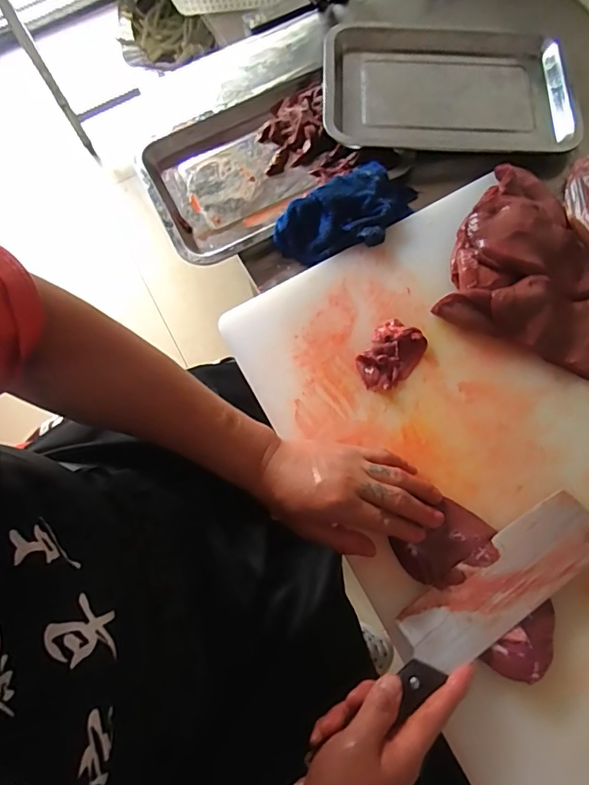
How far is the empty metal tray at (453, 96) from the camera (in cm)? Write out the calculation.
Endpoints: (323, 83), (574, 97)
Actual size ≈ 31.7 cm
Apparent size = √((574 - 323)² + (97 - 83)²) = 251 px
Focal length ≈ 480 px
Distance = focal length · actual size / apparent size = 480 · 31.7 / 251 = 60.6 cm
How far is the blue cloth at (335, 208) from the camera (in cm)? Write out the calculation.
Endpoints: (278, 252), (410, 187)
Actual size ≈ 16.7 cm
Apparent size = √((410 - 278)² + (252 - 187)²) = 147 px
Distance = focal length · actual size / apparent size = 480 · 16.7 / 147 = 54.5 cm
